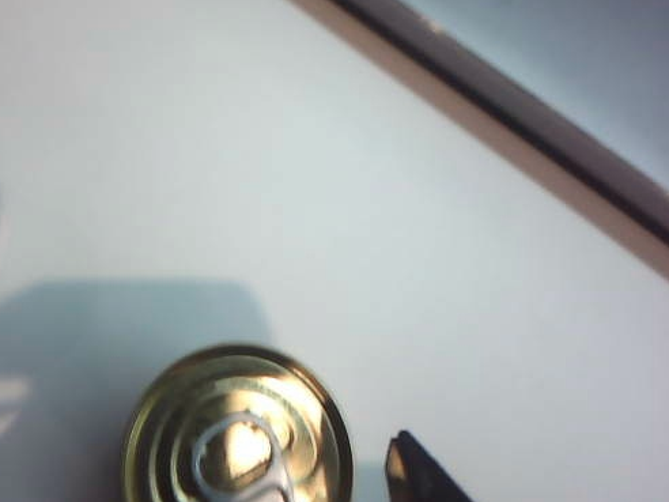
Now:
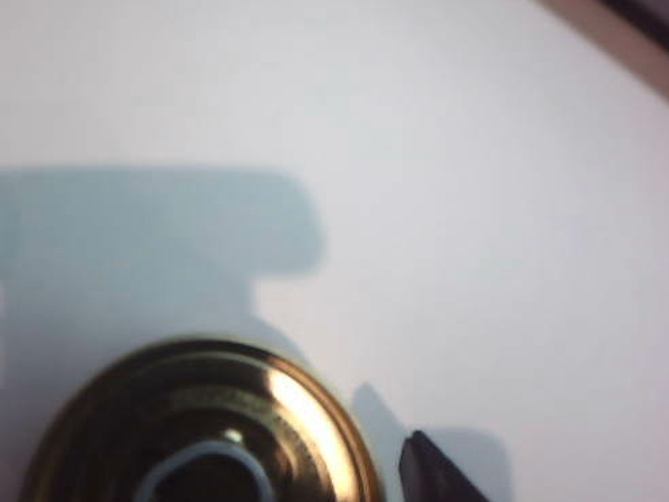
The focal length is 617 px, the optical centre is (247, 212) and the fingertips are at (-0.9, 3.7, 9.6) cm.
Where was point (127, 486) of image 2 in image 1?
[188, 442]
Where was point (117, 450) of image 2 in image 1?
[182, 419]
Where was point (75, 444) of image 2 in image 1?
[155, 414]
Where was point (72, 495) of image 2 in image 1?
[153, 447]
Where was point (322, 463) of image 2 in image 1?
[313, 430]
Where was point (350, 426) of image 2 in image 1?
[330, 408]
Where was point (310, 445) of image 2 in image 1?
[305, 418]
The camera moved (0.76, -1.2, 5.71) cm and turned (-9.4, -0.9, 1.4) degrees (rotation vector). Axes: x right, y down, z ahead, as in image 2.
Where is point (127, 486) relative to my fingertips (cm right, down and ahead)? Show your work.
Match in image 1: (188, 442)
Lens distortion: small
Without the rotation = (188, 442) rotated by (9.4, 0.9, -1.4) degrees = (204, 333)
Shift in y = 333 - 486 = -153 px
Pixels from centre = 333 - 212 = 121 px
Depth = (focal length · move down - pixels from centre · move ahead) / shift = (617 · (-1.2) - 121 · 5.71) / (-153) = (-740.4 - 690.91) / (-153) = -1431.31 / (-153) = 9.4 cm
Right of the camera = (x - centre x) · depth / focal length = (127 - 247) · 9.4 / 617 = -1.8 cm
Down from the camera = (y - centre y) · depth / focal length = (486 - 212) · 9.4 / 617 = 4.2 cm
From the fingertips = (right, down, depth) - fingertips = (-1.8, 4.2, 9.4) - (-0.9, 3.7, 9.6) = (-0.9, 0.5, -0.2) cm
Between the fingers? yes
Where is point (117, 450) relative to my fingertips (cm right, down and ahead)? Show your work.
Match in image 1: (182, 419)
Lens distortion: small
Without the rotation = (182, 419) rotated by (9.4, 0.9, -1.4) degrees = (198, 312)
Shift in y = 312 - 450 = -138 px
Pixels from centre = 312 - 212 = 100 px
Depth = (focal length · move down - pixels from centre · move ahead) / shift = (617 · (-1.2) - 100 · 5.71) / (-138) = (-740.4 - 571) / (-138) = -1311.4 / (-138) = 9.5 cm
Right of the camera = (x - centre x) · depth / focal length = (117 - 247) · 9.5 / 617 = -2.0 cm
Down from the camera = (y - centre y) · depth / focal length = (450 - 212) · 9.5 / 617 = 3.7 cm
From the fingertips = (right, down, depth) - fingertips = (-2.0, 3.7, 9.5) - (-0.9, 3.7, 9.6) = (-1.1, 0.0, -0.1) cm
Between the fingers? yes
